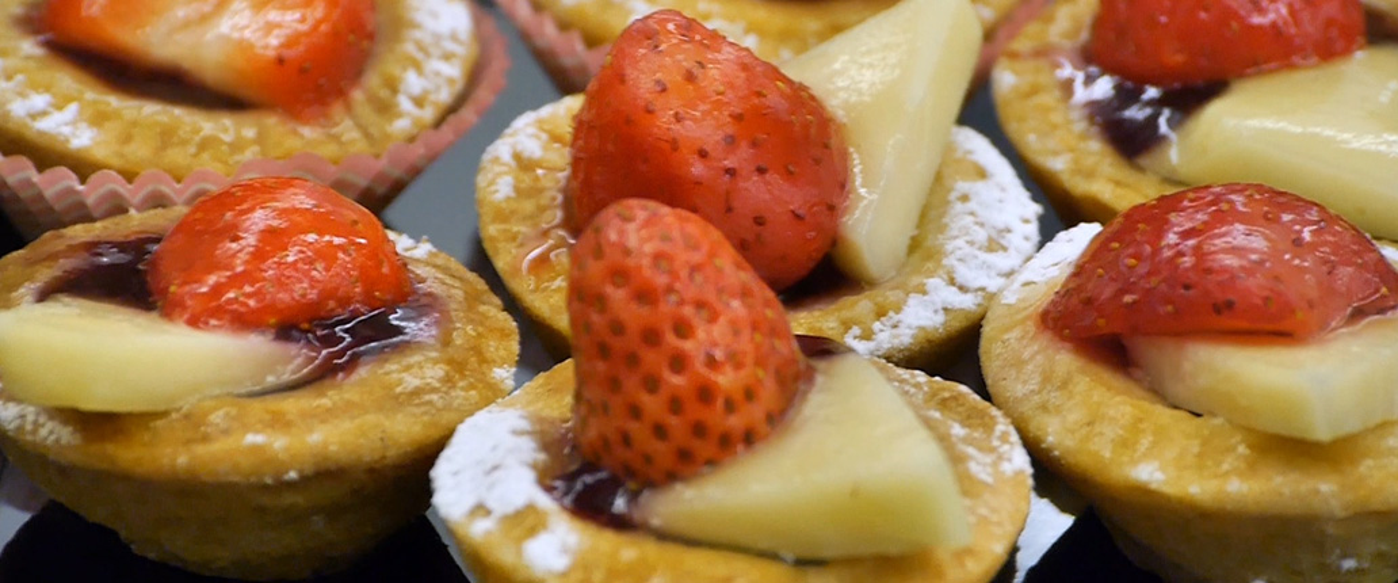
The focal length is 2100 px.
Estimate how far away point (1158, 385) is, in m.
0.236
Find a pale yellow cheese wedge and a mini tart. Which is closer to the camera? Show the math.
Pale yellow cheese wedge: pixel (825, 481), depth ~ 20.6 cm
Mini tart: pixel (844, 309), depth ~ 26.1 cm
Depths: 20.6 < 26.1
Closer: pale yellow cheese wedge
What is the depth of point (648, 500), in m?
0.215
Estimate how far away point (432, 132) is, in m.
0.301
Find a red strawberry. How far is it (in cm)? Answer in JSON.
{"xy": [671, 345], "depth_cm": 20.8}
